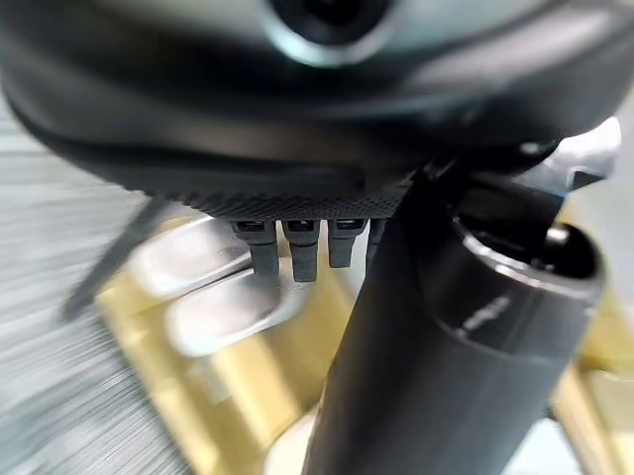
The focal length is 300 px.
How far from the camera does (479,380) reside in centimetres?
5.6

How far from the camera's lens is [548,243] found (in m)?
0.058

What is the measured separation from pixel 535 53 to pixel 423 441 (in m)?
0.073

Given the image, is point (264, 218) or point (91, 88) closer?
point (91, 88)

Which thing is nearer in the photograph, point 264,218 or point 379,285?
point 379,285

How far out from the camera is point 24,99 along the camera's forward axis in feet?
0.163

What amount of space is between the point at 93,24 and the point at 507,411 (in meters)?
0.093

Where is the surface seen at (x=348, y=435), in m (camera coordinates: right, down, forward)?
(0.004, 0.046, 0.075)

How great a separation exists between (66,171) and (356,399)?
733 mm

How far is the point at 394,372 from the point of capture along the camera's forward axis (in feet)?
0.206

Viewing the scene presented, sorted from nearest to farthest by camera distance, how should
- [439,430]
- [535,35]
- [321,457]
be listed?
[535,35] < [439,430] < [321,457]

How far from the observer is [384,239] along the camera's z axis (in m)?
0.065

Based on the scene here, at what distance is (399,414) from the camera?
65 mm

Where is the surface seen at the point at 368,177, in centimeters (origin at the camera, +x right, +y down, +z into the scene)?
(0.8, -1.5, 6.2)

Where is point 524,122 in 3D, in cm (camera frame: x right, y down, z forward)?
(3.1, -2.1, 4.9)

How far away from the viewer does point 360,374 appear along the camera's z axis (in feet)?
0.232

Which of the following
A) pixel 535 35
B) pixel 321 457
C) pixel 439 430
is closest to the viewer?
pixel 535 35

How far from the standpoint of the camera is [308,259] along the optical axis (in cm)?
15.6

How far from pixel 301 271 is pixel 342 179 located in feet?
0.374

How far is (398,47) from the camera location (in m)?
0.043

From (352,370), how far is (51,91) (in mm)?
79

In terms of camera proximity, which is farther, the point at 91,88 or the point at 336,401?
the point at 336,401
